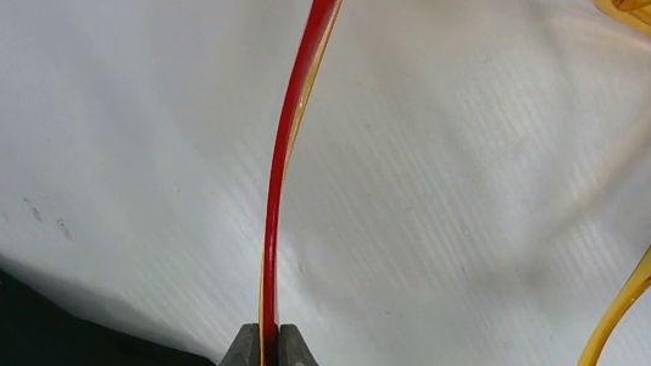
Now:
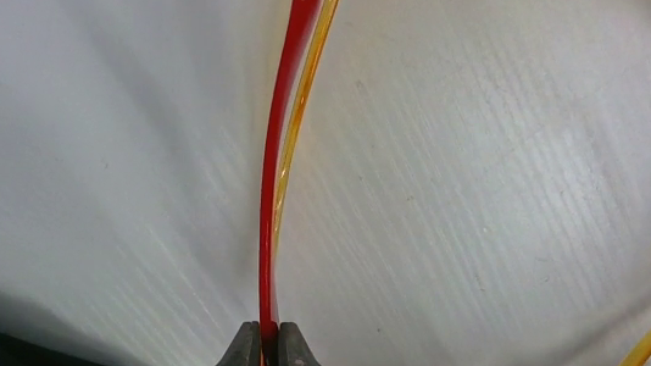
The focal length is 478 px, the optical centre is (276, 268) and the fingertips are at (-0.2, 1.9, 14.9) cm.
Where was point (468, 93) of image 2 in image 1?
[449, 130]
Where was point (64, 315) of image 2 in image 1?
[140, 307]
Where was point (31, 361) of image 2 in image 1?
[118, 343]
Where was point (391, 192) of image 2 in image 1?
[394, 204]
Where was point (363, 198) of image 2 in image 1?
[373, 210]
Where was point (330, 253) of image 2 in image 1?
[349, 252]
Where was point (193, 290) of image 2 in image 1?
[241, 284]
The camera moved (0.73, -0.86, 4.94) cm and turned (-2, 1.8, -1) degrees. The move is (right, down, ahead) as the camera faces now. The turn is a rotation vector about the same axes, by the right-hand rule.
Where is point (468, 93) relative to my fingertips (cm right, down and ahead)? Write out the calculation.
Match in image 1: (449, 130)
Lens distortion: small
Corrected for the turn = (449, 130) rotated by (2, -1.8, 1) degrees = (436, 116)
Parallax in x = 436 − 468 = -32 px
Pixels from centre = 436 − 276 = 160 px
Depth = (focal length × move right − pixels from centre × move ahead) / parallax = (478 × 0.73 − 160 × 4.94) / (-32) = (348.94 − 790.4) / (-32) = -441.46 / (-32) = 13.8 cm
Right of the camera = (x − centre x) × depth / focal length = (468 − 276) × 13.8 / 478 = 5.5 cm
Down from the camera = (y − centre y) × depth / focal length = (93 − 268) × 13.8 / 478 = -5.1 cm
Offset = (right, down, depth) − fingertips = (5.5, -5.1, 13.8) − (-0.2, 1.9, 14.9) = (5.7, -7.0, -1.1) cm
Between the fingers? no
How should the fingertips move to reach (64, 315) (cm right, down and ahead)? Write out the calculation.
Match in image 1: (140, 307)
Lens distortion: small
Corrected for the turn = (140, 307) rotated by (2, -1.8, 1) degrees = (123, 288)
Parallax in x = 123 − 64 = 59 px
Pixels from centre = 123 − 276 = -153 px
Depth = (focal length × move right − pixels from centre × move ahead) / parallax = (478 × 0.73 − (-153) × 4.94) / 59 = (348.94 − (-755.82)) / 59 = 1104.76 / 59 = 18.7 cm
Right of the camera ≈ -8.4 cm
Down from the camera ≈ 1.8 cm
Offset = (right, down, depth) − fingertips = (-8.4, 1.8, 18.7) − (-0.2, 1.9, 14.9) = (-8.2, -0.1, 3.8) cm
Between the fingers? no
